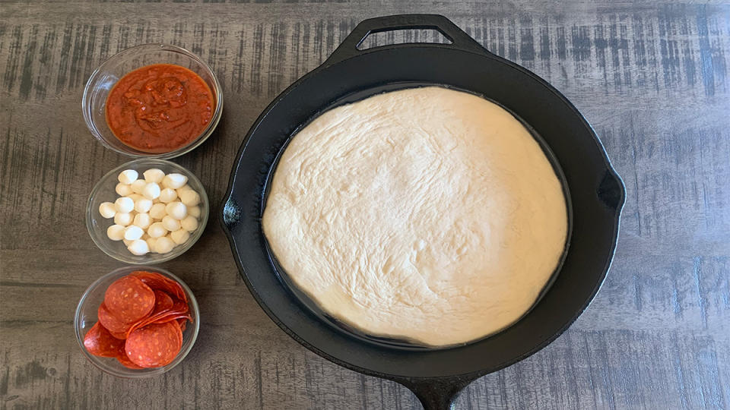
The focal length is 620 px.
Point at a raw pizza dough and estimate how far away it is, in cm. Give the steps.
Pixel: (417, 216)
Edge pixels: (269, 196), (566, 234)
Apparent size = √((566 − 269)² + (234 − 196)²) = 299 px
True size ≈ 24.1 cm
Distance = focal length × true size ÷ apparent size = 620 × 24.1 ÷ 299 = 50.0 cm
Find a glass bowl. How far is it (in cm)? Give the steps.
Pixel: (134, 62)
Edge pixels: (81, 106), (215, 77)
Apparent size = √((215 − 81)² + (106 − 77)²) = 137 px
True size ≈ 12.3 cm
Distance = focal length × true size ÷ apparent size = 620 × 12.3 ÷ 137 = 55.7 cm
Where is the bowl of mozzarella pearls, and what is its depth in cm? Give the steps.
Pixel: (147, 212)
Edge pixels: (86, 222), (206, 200)
Apparent size = √((206 − 86)² + (222 − 200)²) = 122 px
True size ≈ 10.2 cm
Distance = focal length × true size ÷ apparent size = 620 × 10.2 ÷ 122 = 51.8 cm
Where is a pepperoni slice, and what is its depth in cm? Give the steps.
Pixel: (153, 345)
Edge pixels: (126, 353), (178, 337)
Apparent size = √((178 − 126)² + (353 − 337)²) = 54 px
True size ≈ 4.3 cm
Distance = focal length × true size ÷ apparent size = 620 × 4.3 ÷ 54 = 49.4 cm
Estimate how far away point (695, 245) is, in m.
0.536
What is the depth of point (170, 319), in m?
0.499
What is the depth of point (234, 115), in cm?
55.6
